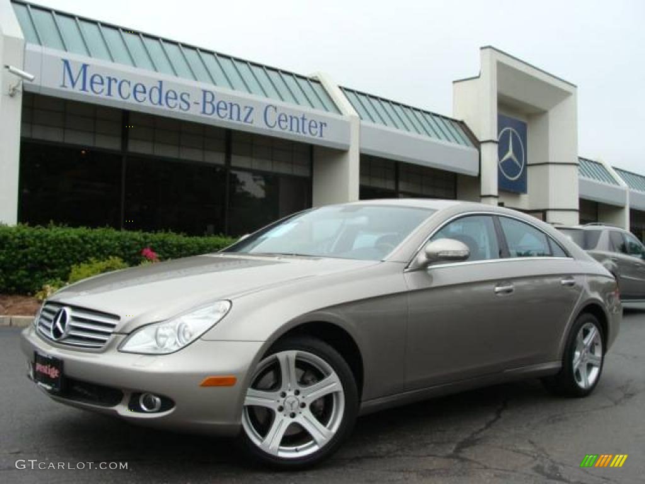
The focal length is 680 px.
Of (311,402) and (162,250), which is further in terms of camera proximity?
(162,250)

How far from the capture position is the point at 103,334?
3352mm

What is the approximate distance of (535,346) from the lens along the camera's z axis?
495cm

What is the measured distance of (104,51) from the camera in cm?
1437

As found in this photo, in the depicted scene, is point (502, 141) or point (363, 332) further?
point (502, 141)

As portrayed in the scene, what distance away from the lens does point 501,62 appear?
81.7ft

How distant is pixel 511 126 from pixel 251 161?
1340 cm

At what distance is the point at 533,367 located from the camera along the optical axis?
497cm

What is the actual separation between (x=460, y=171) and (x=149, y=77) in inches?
473

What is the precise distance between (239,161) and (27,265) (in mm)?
7935

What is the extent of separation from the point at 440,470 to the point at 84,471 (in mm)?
1853

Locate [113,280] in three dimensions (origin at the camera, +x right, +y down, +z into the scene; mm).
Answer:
(-1226, 227, 3965)

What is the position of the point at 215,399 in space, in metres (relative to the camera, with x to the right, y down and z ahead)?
(-0.50, 0.74, 3.17)

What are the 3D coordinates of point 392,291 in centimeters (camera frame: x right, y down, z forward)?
(41, 29, 396)

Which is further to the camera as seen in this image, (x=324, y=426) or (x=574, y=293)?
(x=574, y=293)

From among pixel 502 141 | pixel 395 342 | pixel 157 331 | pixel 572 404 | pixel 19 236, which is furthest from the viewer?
pixel 502 141

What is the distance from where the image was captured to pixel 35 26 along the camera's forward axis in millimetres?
13766

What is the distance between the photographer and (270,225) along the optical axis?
537 cm

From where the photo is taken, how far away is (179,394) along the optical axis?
10.3ft

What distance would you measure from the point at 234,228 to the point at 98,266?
7261mm

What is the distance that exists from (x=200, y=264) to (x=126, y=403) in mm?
1261

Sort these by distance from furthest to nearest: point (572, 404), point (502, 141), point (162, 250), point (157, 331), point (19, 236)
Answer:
point (502, 141), point (162, 250), point (19, 236), point (572, 404), point (157, 331)

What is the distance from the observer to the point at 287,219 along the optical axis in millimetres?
5352
